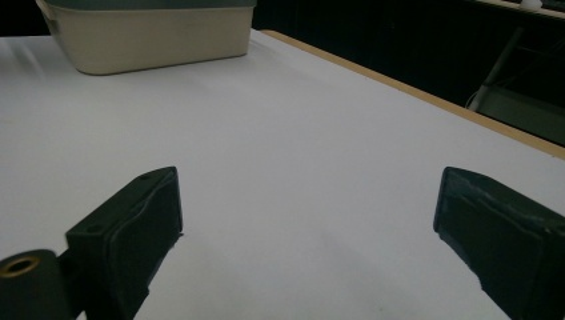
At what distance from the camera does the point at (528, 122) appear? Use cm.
Looks like 142 centimetres.

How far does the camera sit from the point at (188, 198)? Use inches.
I'd say 8 inches.

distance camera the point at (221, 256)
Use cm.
The camera is 18 centimetres from the point at (221, 256).

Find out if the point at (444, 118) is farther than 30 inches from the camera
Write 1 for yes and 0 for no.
0

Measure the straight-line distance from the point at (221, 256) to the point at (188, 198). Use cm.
Roughly 6 centimetres.

